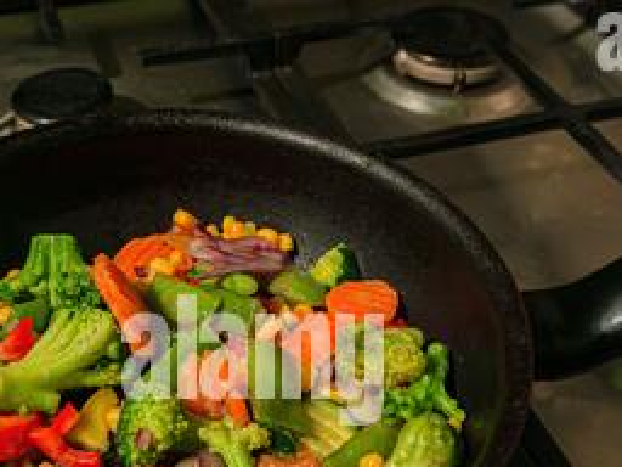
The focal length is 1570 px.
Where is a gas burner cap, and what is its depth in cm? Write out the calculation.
Pixel: (59, 96)
Edges: (13, 105), (108, 86)
Size in the image = sqrt((108 - 13)^2 + (105 - 86)^2) = 97 px
Physical size: about 4.6 cm
Distance from the camera = focal length * physical size / size in the image = 1570 * 4.6 / 97 = 74.5 cm
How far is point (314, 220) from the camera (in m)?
0.71
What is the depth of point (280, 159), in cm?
69.0
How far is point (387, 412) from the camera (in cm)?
64.5
